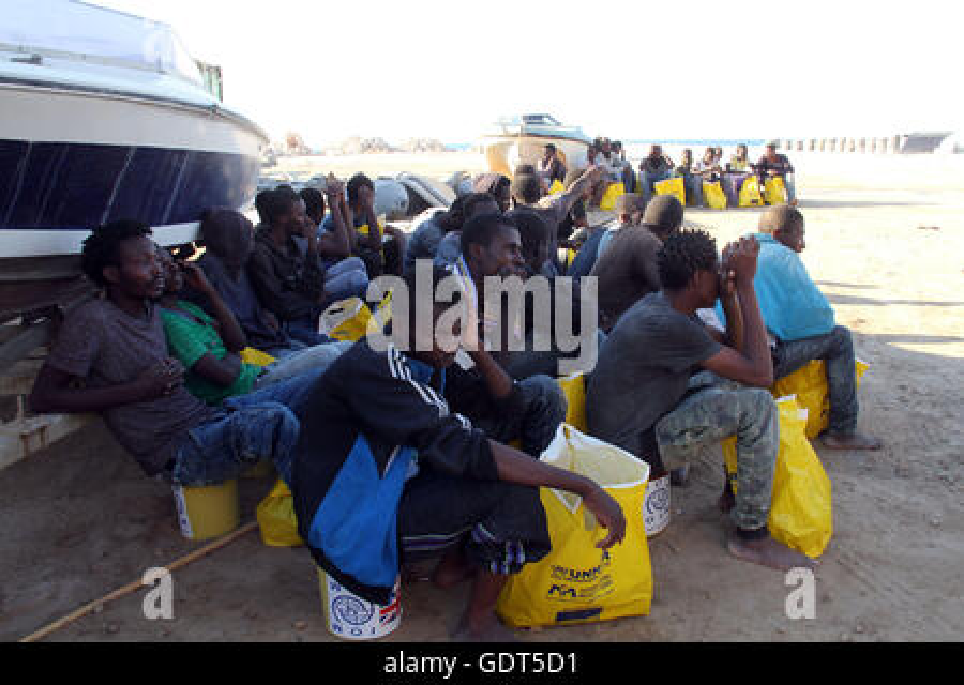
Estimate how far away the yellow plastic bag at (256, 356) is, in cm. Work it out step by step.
Opposite edges: (240, 351), (274, 361)
Real span: about 18.2 cm
Apparent span = sqrt((274 - 240)^2 + (361 - 351)^2) = 35 px
Focal length: about 720 px
Distance = focal length * real span / apparent span = 720 * 18.2 / 35 = 374.4 cm
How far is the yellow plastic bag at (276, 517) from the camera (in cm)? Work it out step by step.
Opposite edges: (278, 480), (293, 546)
Real span: about 28.7 cm
Apparent span = sqrt((293 - 278)^2 + (546 - 480)^2) = 68 px
Distance = focal length * real span / apparent span = 720 * 28.7 / 68 = 303.9 cm
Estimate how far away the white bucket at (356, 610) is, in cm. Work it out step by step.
Opposite edges: (321, 605), (402, 605)
Real span: about 27.0 cm
Apparent span = 402 - 321 = 81 px
Distance = focal length * real span / apparent span = 720 * 27.0 / 81 = 240.0 cm
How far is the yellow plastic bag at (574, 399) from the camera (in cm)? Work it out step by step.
Opposite edges: (580, 373), (581, 431)
Real span: about 27.0 cm
Apparent span = sqrt((581 - 580)^2 + (431 - 373)^2) = 58 px
Distance = focal length * real span / apparent span = 720 * 27.0 / 58 = 335.2 cm
